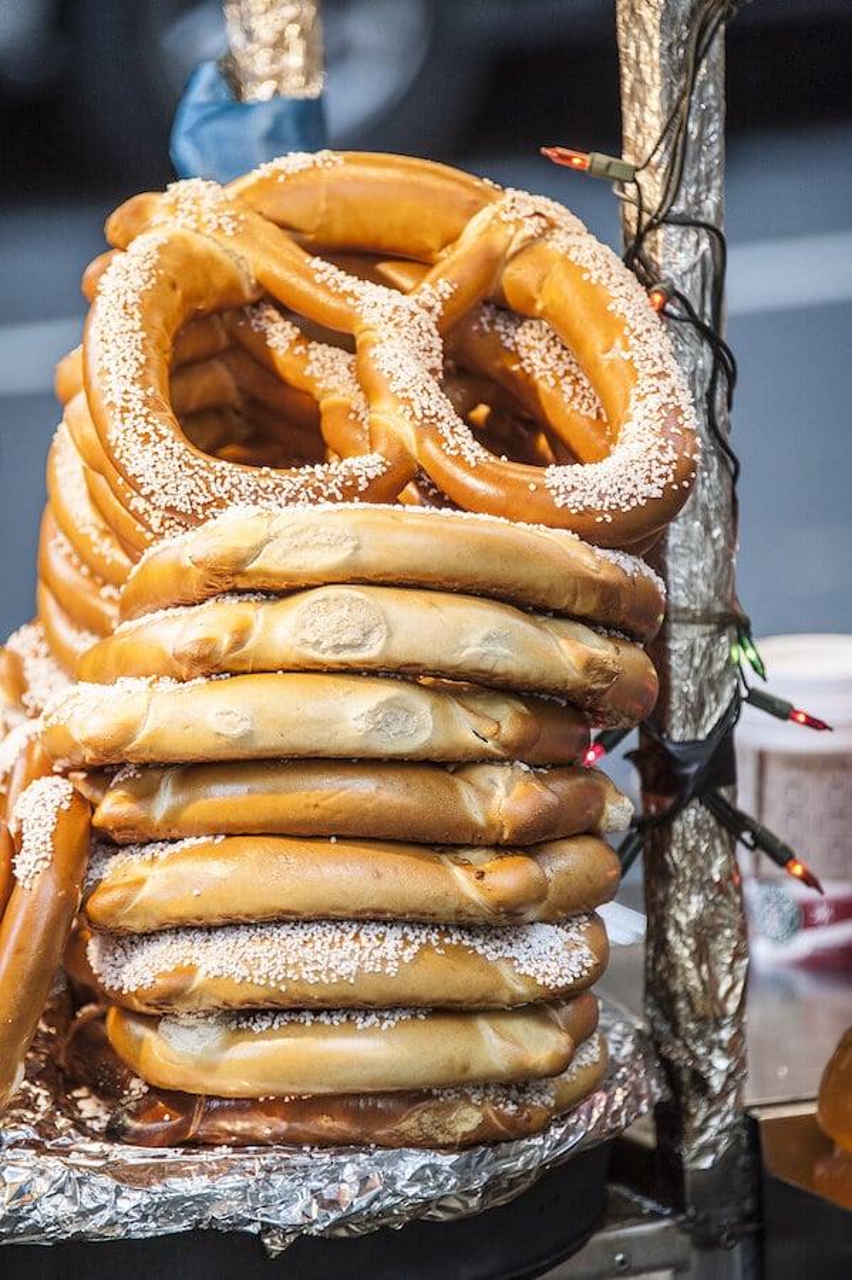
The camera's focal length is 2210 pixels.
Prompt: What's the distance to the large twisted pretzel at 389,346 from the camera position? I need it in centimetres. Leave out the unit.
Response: 61.4

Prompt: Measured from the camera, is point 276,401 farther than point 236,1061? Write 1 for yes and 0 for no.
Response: 1

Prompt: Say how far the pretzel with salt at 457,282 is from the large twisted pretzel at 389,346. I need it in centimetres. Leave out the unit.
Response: 3.6

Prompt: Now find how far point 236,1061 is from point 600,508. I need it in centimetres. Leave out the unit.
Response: 17.1

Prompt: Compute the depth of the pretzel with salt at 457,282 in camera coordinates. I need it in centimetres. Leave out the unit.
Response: 63.6

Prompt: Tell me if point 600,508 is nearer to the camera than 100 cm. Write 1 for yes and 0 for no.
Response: 1

